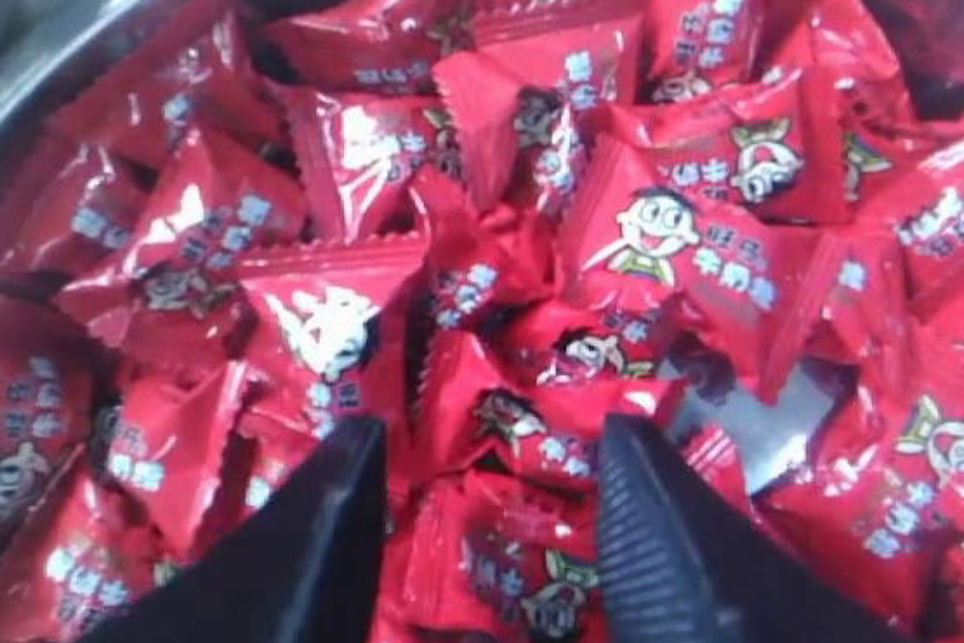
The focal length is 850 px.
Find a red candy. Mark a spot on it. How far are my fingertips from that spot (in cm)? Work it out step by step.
Where the fingertips would meet: pixel (493, 474), depth ≈ 12.0 cm
Red candy: pixel (158, 299), depth ≈ 14.0 cm
Forward = object depth − fingertip depth = 14.0 − 12.0 = 2.0 cm
Right of the fingertips ≈ -5.4 cm
Down from the fingertips ≈ -2.3 cm
Distance = √(forward² + right² + down²) = √(2.0² + (-5.4)² + (-2.3)²) = 6.2 cm
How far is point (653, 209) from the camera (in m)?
0.132
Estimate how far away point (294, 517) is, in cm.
8.7
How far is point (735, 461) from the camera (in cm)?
14.4
